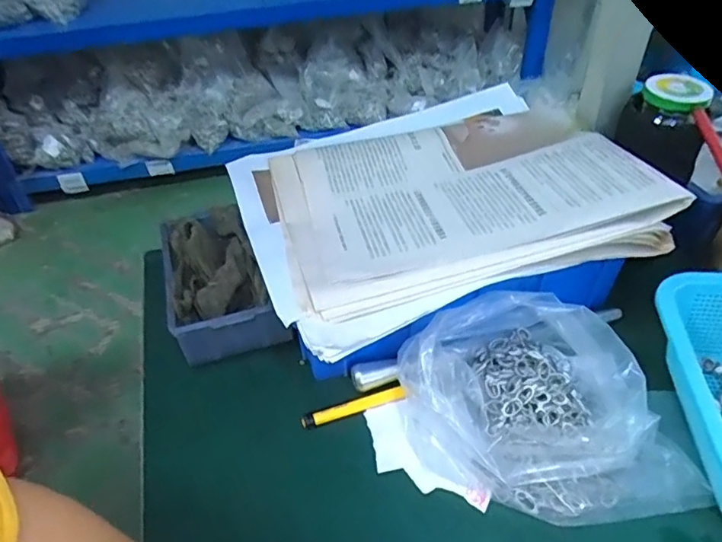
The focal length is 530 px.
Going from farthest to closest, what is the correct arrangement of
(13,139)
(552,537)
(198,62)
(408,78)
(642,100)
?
1. (13,139)
2. (408,78)
3. (198,62)
4. (642,100)
5. (552,537)

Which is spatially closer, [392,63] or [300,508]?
[300,508]

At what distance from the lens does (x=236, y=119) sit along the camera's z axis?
1.831 metres

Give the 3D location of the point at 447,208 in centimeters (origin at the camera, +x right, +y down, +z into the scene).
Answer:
(6.7, -4.8, 41.0)

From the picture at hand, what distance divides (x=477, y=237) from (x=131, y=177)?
1.977m

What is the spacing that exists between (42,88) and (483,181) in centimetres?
219.4

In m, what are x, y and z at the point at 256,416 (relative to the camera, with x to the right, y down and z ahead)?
(-0.079, 0.111, 0.404)

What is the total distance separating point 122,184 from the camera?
2167mm

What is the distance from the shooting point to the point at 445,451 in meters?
0.377

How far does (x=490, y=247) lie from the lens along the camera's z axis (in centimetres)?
36.8

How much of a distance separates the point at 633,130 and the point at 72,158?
90.03 inches

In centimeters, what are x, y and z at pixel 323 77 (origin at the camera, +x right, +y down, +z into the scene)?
(-11.8, -60.5, 166.2)

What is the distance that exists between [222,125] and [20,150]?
2.950 feet

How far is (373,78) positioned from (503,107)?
135.4 cm

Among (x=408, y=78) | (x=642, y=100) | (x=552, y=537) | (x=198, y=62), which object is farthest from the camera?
(x=408, y=78)

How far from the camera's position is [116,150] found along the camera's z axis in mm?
2032

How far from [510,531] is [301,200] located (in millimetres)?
282

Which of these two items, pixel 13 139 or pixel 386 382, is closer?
pixel 386 382

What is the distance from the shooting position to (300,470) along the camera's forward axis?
372 mm

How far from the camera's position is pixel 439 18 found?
5.423ft

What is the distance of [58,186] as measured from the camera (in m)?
2.258

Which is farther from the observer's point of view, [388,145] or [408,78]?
[408,78]

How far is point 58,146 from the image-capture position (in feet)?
6.845
